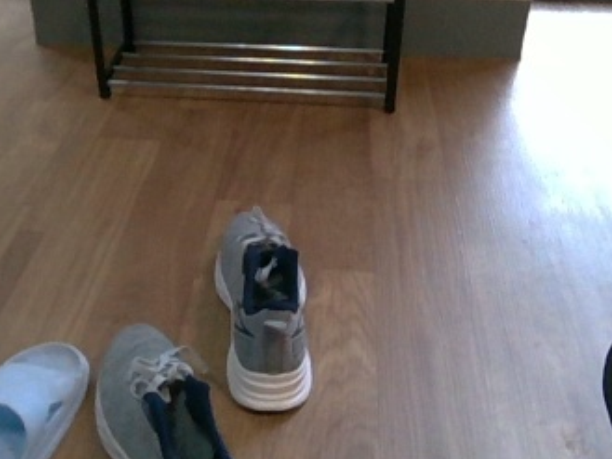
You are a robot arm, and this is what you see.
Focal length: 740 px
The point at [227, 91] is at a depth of 1310 mm.
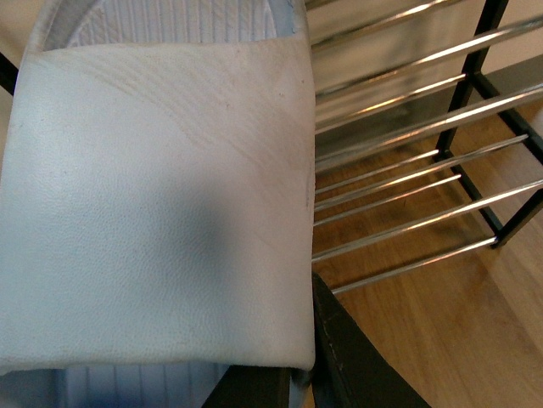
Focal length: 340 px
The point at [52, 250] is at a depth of 67 mm.
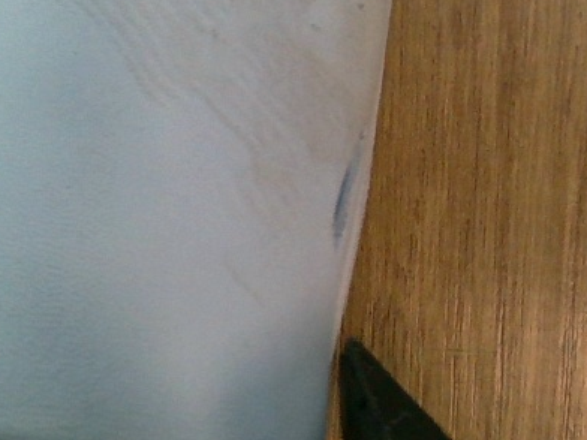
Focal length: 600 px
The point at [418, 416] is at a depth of 77 mm.
